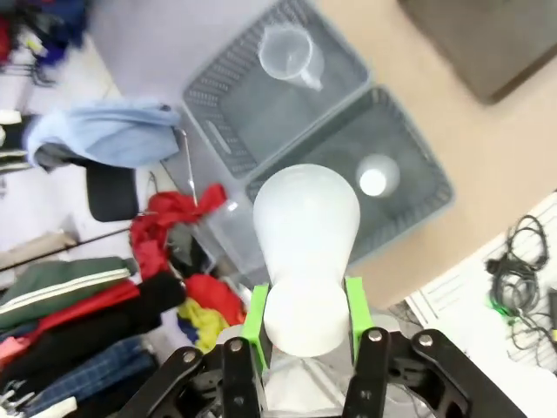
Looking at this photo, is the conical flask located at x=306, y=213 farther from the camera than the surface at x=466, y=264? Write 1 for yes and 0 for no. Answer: 0
